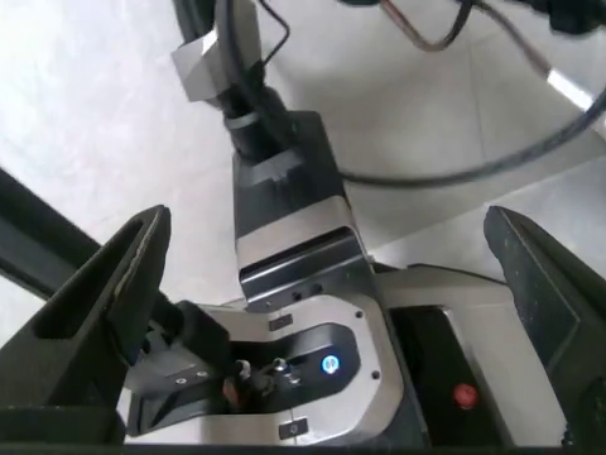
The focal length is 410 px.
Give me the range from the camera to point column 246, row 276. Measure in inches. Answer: 18.4 in
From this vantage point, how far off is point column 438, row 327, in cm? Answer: 57.1 cm
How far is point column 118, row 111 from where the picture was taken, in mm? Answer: 651 mm
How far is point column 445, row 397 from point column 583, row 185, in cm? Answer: 58.0 cm
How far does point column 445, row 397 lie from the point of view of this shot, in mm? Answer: 523 mm
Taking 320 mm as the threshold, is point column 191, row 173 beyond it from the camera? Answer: yes
